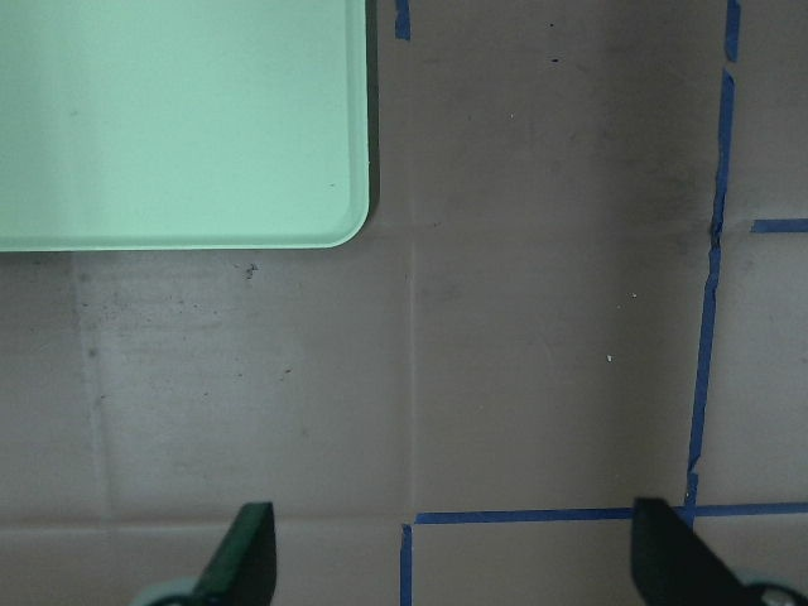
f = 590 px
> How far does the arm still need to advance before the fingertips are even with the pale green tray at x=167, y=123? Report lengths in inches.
10.5
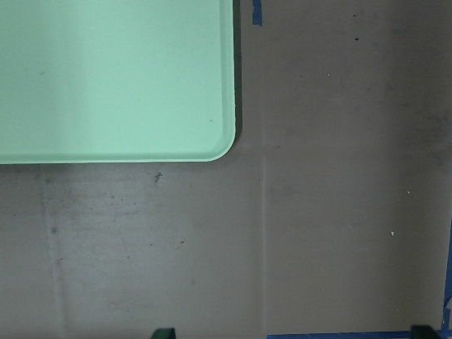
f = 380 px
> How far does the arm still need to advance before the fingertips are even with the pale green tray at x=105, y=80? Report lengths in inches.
10.5
